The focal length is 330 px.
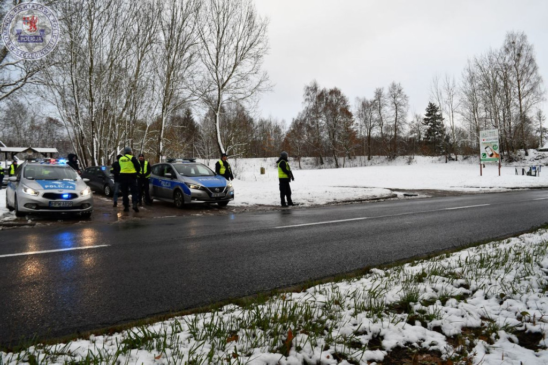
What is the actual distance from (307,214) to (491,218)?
542cm

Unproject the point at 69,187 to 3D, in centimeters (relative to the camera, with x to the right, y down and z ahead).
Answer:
(-637, 14, 1020)

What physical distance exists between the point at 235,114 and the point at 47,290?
4730 cm

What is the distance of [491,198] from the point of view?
15.6 metres

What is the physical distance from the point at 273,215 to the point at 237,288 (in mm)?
6727

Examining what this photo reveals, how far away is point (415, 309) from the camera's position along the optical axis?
318 cm

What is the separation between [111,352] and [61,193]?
9.04 meters

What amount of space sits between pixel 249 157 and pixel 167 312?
72.7 meters

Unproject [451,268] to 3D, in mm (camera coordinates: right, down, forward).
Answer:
(2368, 1154, 4363)

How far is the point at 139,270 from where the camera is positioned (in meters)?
4.80

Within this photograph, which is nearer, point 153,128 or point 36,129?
point 153,128

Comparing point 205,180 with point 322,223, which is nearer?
point 322,223

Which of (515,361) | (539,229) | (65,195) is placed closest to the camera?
(515,361)

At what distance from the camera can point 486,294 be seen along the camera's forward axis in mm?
3516

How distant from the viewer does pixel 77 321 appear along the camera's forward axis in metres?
3.20

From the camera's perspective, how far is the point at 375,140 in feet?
218

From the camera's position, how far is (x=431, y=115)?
234 ft

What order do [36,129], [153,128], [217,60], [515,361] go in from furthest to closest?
[36,129] > [153,128] > [217,60] > [515,361]

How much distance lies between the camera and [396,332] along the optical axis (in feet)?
9.10

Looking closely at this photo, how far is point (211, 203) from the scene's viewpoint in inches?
544

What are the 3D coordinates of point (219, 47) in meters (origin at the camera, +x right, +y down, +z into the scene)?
(-3.97, -9.77, 23.64)

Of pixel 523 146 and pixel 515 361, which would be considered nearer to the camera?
pixel 515 361

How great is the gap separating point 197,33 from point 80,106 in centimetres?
1087
